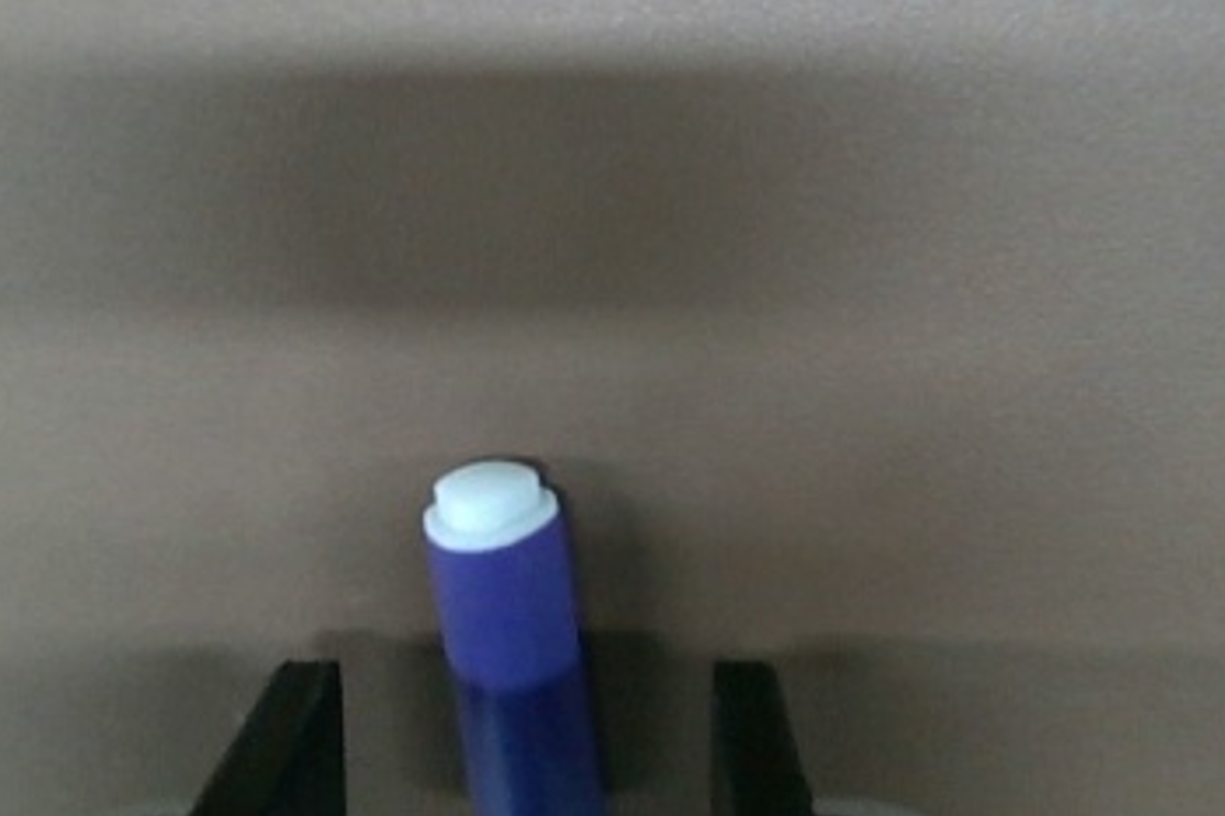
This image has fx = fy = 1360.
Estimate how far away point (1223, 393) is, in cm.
15.1
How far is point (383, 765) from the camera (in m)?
0.16
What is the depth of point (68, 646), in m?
0.16
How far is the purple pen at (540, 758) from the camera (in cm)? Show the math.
True span: about 1.5 cm
Edge pixels: (465, 769), (597, 750)
Span in the image = sqrt((597 - 465)^2 + (769 - 750)^2) = 133 px
Depth = focal length * true span / span in the image = 1360 * 1.5 / 133 = 15.3 cm
